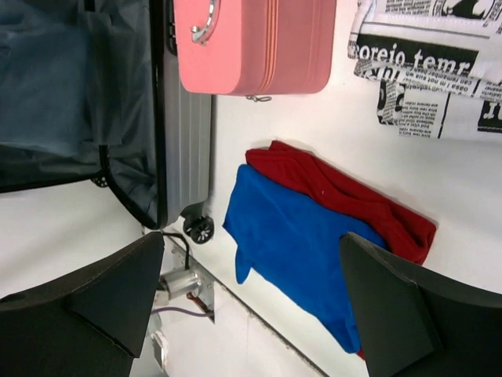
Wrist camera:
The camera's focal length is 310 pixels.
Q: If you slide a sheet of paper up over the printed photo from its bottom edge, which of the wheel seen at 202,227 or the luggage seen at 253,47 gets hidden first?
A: the wheel
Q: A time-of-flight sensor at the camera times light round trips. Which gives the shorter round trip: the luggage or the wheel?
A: the luggage
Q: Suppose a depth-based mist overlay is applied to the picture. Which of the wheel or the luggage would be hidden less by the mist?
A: the luggage
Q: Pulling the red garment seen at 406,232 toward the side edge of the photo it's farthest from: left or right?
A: left
